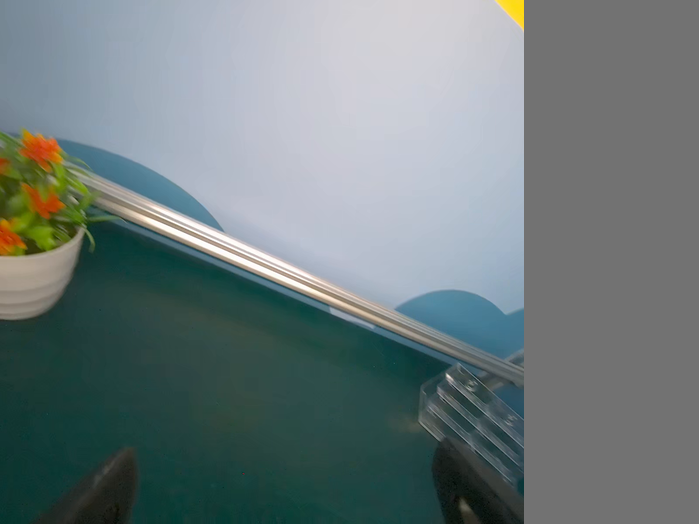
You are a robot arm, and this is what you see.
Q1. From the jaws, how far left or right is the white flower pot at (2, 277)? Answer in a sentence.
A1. Compared with the fingertips, the white flower pot at (2, 277) sits off to the side by 256mm left.

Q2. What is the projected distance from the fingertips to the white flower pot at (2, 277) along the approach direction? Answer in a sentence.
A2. Ignoring sideways offset, the white flower pot at (2, 277) is ahead of the fingertips along the approach axis by 178mm.

